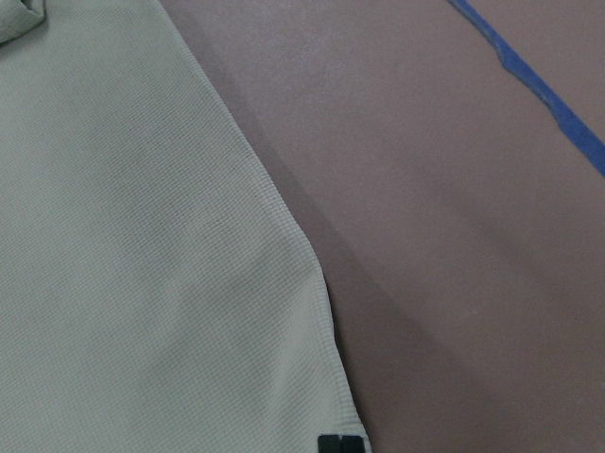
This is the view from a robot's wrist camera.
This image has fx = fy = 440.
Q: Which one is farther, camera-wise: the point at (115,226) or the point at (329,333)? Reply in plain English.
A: The point at (115,226), by depth.
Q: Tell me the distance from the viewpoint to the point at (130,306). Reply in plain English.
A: The point at (130,306) sits about 22.1 cm away.
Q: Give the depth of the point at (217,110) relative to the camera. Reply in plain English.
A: Roughly 23.2 cm from the viewpoint.
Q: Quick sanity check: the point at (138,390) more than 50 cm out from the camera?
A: no
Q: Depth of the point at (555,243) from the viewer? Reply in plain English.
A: That's 19.4 cm.
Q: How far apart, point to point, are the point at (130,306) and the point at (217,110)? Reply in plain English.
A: 11.1 cm or so.
